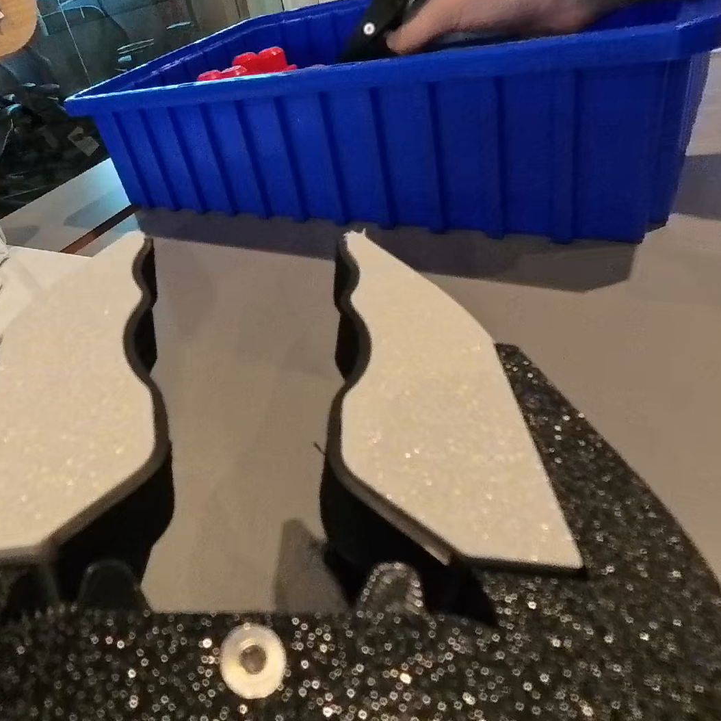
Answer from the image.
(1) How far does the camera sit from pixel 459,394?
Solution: about 4 inches
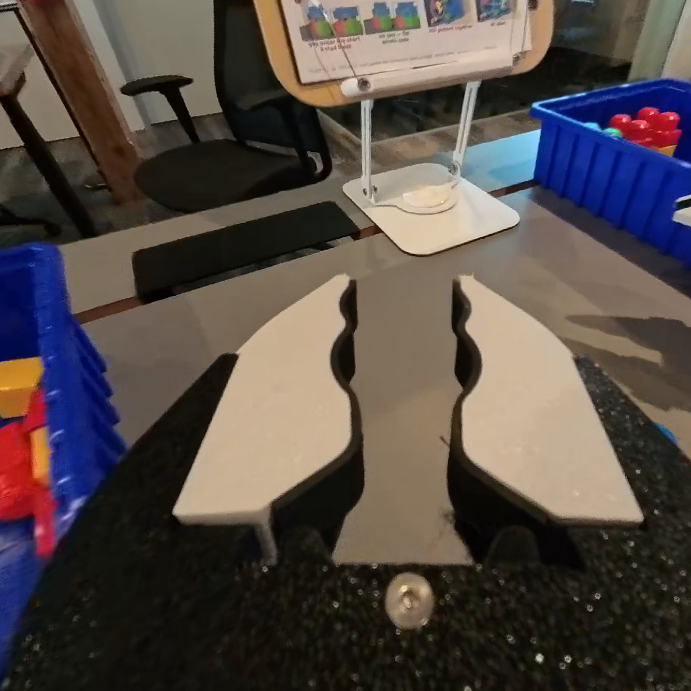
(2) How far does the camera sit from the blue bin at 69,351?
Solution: about 11 inches
